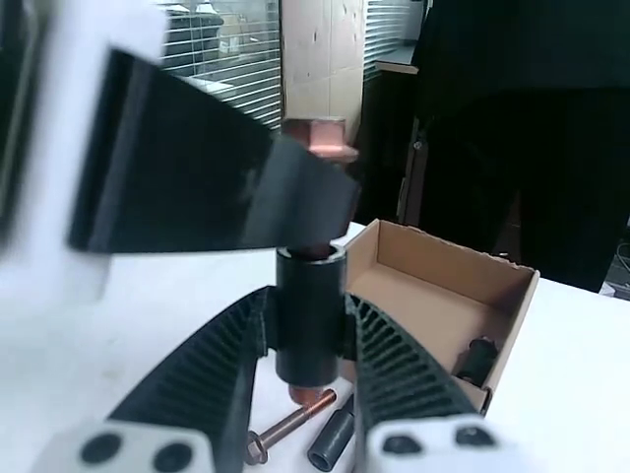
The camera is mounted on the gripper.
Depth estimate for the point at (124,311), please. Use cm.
38 centimetres

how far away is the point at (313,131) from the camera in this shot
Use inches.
4 inches

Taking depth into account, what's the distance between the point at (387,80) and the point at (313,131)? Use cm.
155 centimetres

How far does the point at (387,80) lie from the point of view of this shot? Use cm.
155 centimetres

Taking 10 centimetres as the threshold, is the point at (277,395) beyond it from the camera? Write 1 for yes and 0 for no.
1

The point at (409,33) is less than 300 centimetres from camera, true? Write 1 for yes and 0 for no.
1

